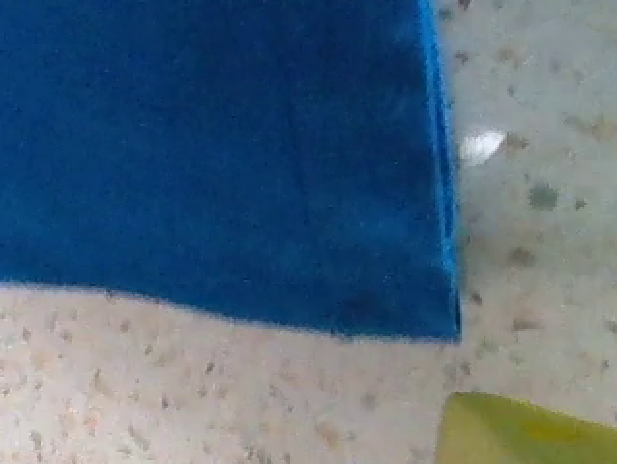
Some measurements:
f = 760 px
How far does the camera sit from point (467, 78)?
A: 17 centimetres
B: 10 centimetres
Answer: B
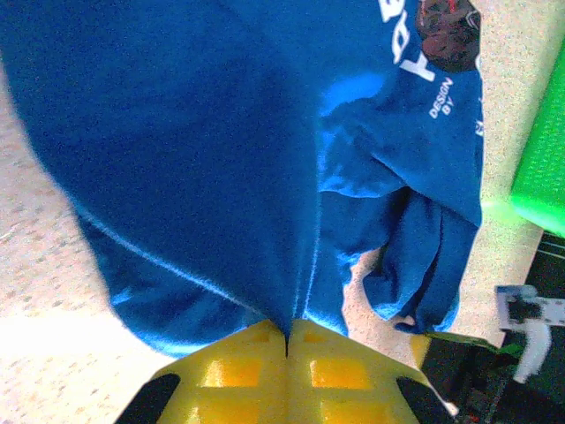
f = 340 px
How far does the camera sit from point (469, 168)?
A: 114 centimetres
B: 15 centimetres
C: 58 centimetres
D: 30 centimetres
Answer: D
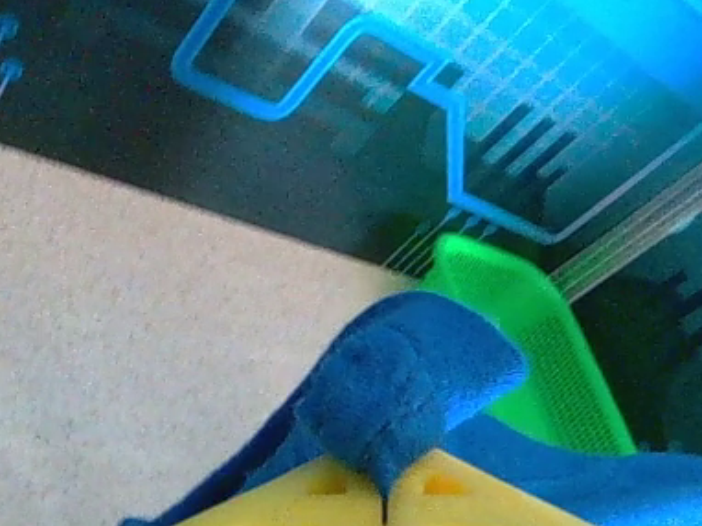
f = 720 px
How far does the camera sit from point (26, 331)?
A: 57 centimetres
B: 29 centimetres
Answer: A
